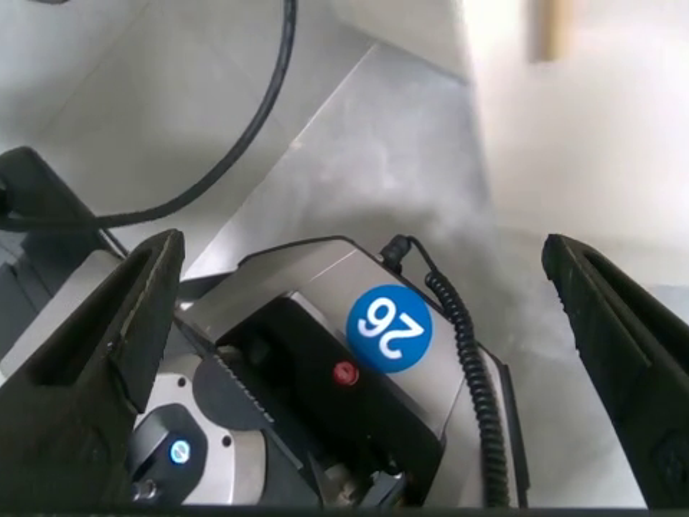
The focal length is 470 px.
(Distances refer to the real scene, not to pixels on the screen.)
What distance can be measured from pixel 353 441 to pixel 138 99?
53.0 centimetres

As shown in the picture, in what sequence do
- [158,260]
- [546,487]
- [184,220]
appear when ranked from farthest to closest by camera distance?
[184,220], [546,487], [158,260]

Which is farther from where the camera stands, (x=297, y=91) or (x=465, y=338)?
(x=297, y=91)

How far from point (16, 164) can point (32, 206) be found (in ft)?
0.18

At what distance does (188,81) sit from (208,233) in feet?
1.00

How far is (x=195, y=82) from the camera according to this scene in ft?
2.21

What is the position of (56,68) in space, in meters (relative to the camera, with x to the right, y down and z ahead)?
(-0.347, -0.230, 0.546)

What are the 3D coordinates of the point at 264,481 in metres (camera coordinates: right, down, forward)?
(-0.060, 0.168, 0.348)

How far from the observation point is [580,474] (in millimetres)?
588

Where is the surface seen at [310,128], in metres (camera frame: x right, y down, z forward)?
(-0.064, -0.247, 0.878)

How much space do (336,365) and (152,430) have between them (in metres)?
0.22

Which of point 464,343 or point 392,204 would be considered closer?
point 464,343

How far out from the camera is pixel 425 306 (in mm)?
550

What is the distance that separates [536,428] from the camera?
2.028 ft

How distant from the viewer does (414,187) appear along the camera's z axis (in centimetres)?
78.7

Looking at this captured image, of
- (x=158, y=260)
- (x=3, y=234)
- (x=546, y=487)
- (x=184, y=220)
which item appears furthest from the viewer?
(x=184, y=220)

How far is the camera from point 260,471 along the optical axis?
0.34 metres

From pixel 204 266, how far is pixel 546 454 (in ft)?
2.12

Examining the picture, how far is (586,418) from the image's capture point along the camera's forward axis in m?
0.60

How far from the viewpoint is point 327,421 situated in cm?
49.7

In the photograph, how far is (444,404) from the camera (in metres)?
0.53

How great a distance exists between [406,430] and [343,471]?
9.2cm

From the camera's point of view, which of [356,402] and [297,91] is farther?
[297,91]
